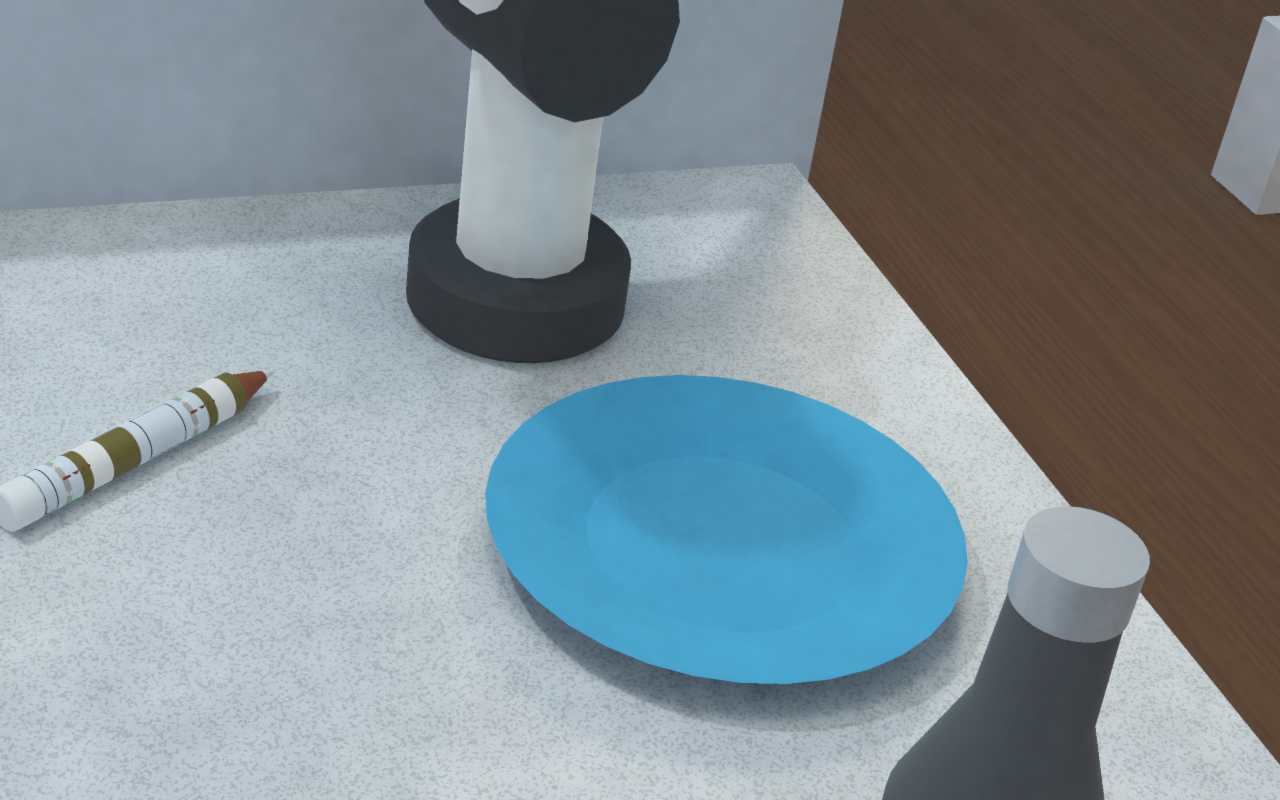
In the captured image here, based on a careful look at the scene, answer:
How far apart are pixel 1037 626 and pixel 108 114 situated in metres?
0.63

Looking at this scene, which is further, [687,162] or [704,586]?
[687,162]

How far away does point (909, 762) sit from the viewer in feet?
1.68

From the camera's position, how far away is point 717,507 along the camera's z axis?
0.83 metres

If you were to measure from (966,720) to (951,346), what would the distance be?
206.5cm

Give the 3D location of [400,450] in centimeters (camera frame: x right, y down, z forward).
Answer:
(-10.3, 2.2, 83.9)

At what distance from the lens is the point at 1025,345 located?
2549 millimetres

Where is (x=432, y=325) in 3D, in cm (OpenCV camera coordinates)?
(-9.6, -3.5, 90.6)

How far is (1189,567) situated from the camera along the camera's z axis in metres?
2.20

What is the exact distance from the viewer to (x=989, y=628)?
79.2 centimetres

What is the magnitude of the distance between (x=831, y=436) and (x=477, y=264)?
0.600ft

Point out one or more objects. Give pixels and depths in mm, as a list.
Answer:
- marker [125, 447]: 792 mm

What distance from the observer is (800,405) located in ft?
2.87

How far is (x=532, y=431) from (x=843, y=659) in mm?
176

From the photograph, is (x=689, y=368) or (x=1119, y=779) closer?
(x=1119, y=779)

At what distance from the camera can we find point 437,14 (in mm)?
866

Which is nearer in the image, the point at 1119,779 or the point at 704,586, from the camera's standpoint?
the point at 1119,779

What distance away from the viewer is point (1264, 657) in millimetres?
2092
